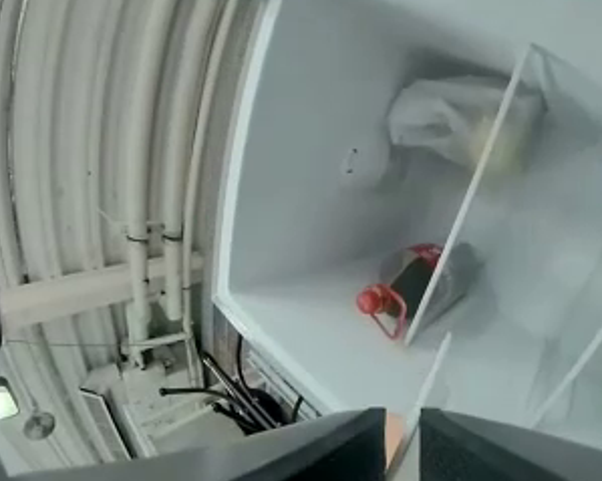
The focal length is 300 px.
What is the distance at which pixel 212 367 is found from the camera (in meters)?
0.850

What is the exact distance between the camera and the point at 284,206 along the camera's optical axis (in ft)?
1.444

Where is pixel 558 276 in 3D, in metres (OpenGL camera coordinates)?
(0.466, -0.060, -0.423)

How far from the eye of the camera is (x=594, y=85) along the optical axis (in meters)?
0.225

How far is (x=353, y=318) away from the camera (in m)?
0.439

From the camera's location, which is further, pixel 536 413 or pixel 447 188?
pixel 447 188

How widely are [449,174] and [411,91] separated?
21.7 cm

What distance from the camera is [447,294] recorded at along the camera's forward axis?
0.430m

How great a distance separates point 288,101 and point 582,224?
518mm

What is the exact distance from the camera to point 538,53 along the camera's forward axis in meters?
0.238

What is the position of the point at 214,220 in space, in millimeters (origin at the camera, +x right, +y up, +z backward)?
(-470, 110, -1723)

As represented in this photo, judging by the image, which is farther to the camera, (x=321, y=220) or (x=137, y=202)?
(x=137, y=202)

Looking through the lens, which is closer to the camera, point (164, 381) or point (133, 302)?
point (133, 302)

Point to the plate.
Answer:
(437, 365)

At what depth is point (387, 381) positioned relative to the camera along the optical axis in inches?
13.03

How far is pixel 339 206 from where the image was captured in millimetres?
509

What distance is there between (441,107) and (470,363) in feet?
1.266

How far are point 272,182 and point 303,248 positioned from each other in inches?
5.18
